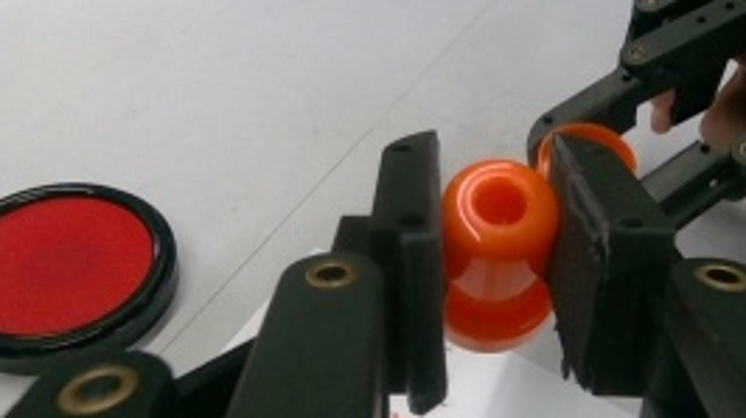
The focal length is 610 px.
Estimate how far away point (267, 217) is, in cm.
23.5
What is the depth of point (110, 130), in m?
0.25
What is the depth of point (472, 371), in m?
0.21
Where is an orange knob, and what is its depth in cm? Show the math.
Position in the image: (497, 197)
Endpoints: (500, 161), (500, 349)
Size in the image = 349 - 161 = 188 px
True size ≈ 3.2 cm
Distance = focal length · true size / size in the image = 610 · 3.2 / 188 = 10.4 cm
